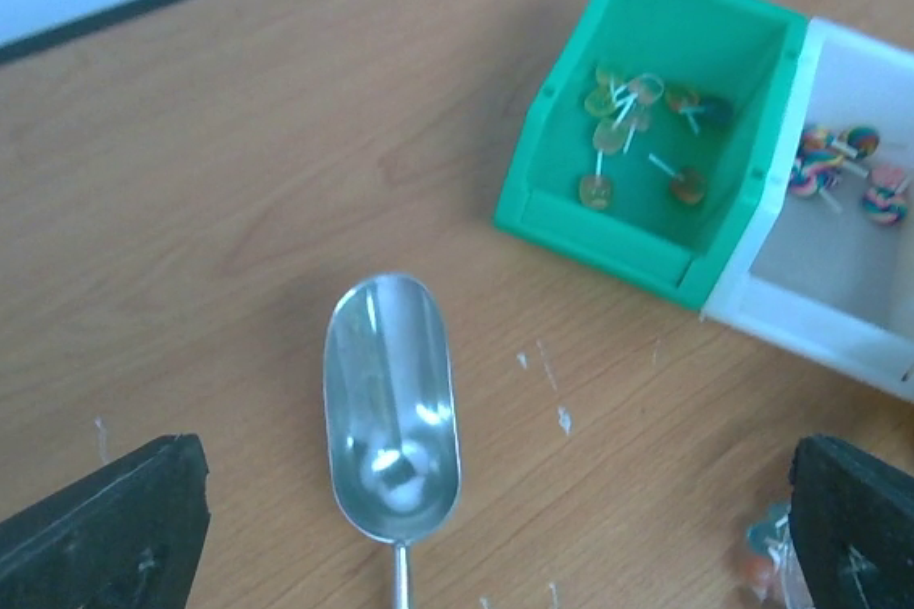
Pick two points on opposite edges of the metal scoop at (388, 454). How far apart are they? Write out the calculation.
True size ≈ 5.7 cm
Edge pixels: (330, 460), (457, 447)
Size in pixels = √((457 - 330)² + (460 - 447)²) = 128 px
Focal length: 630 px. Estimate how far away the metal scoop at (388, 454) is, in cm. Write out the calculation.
Depth = focal length × true size / size in pixels = 630 × 5.7 / 128 = 28.1 cm
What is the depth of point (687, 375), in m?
0.343
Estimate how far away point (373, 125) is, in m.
0.401
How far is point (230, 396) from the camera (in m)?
0.319
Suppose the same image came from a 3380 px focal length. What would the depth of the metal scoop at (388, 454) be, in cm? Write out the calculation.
Depth = focal length × true size / size in pixels = 3380 × 5.7 / 128 = 150.5 cm
